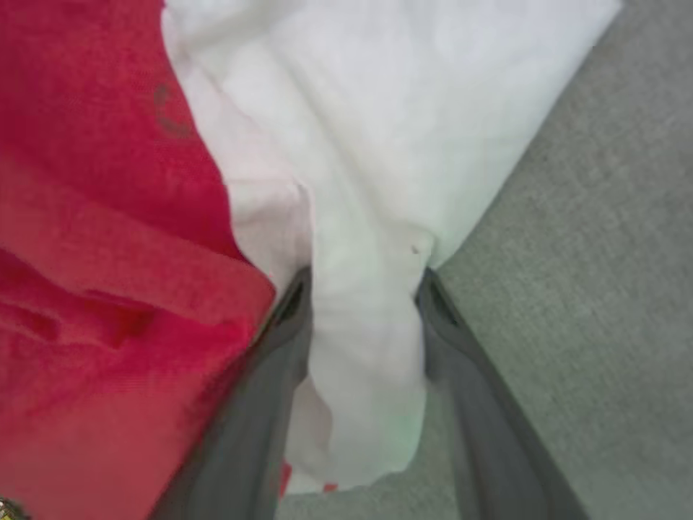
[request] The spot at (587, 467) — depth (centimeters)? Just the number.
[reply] 11.2
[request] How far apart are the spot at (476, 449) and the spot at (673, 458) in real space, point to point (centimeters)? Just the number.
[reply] 10.4
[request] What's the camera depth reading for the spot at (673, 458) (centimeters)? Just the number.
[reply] 11.0
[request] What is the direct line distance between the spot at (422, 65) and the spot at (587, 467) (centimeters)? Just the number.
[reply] 13.6
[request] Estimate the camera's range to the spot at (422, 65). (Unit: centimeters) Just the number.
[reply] 9.1
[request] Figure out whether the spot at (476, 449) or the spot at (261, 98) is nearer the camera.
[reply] spot at (476, 449)
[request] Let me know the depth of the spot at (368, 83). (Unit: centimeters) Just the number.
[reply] 9.3
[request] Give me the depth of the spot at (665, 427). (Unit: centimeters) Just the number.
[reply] 10.8
